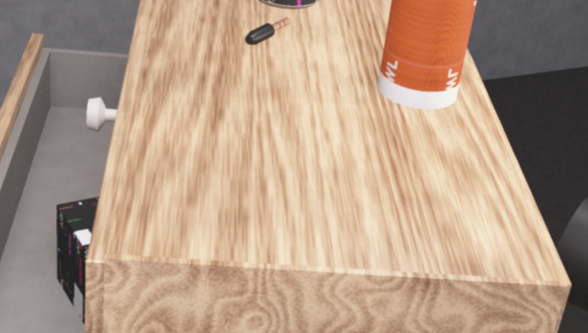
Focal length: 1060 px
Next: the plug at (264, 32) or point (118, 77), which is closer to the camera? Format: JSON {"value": "plug at (264, 32)"}
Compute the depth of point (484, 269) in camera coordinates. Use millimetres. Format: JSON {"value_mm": 650}
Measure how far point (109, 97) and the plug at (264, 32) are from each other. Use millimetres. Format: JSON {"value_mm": 285}
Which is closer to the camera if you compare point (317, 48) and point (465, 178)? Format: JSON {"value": "point (465, 178)"}
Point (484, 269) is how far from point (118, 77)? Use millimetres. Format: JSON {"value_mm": 573}
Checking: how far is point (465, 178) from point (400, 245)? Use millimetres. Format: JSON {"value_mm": 105}
